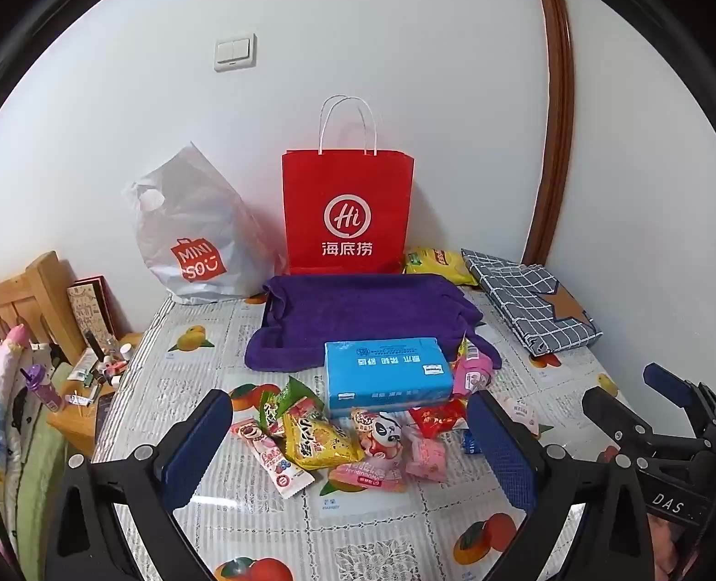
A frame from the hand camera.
lens-to-spot at pixel (241,245) distance:
46.1 cm.
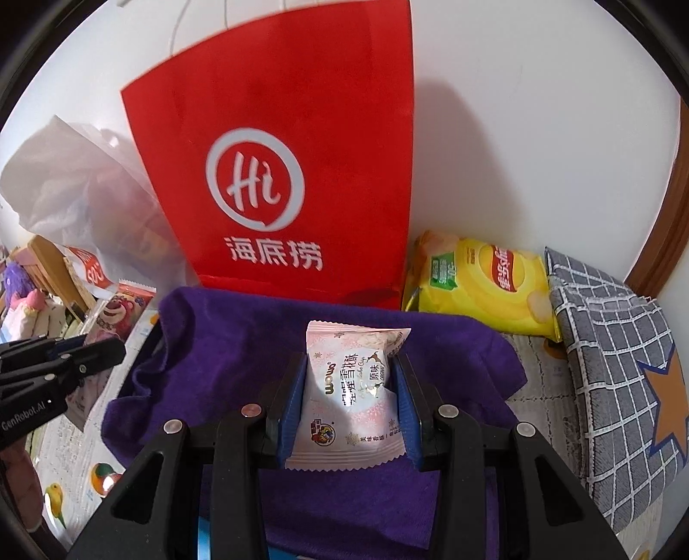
lens-to-spot at pixel (318,320) distance:
24.7 cm.
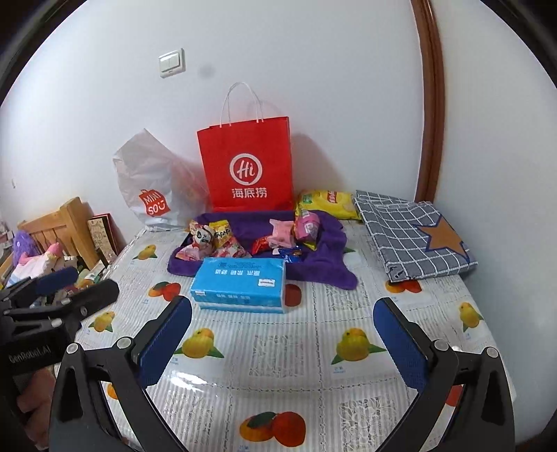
lens-to-spot at pixel (268,226) distance:
56.4 cm.
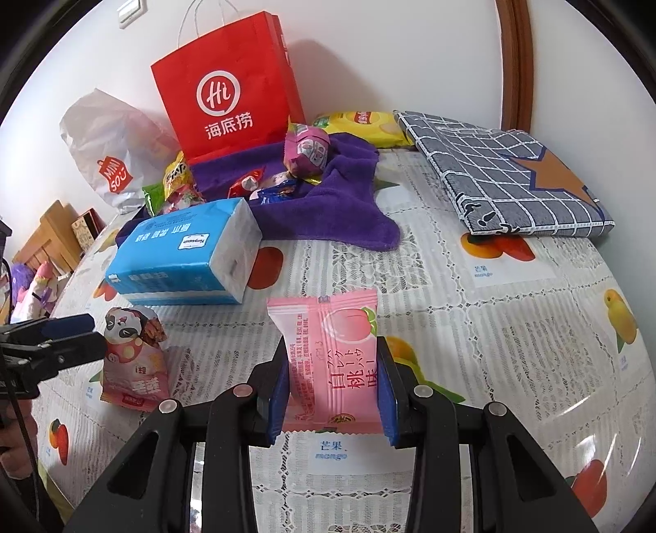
lens-to-spot at pixel (497,283) distance:
17.3 cm.
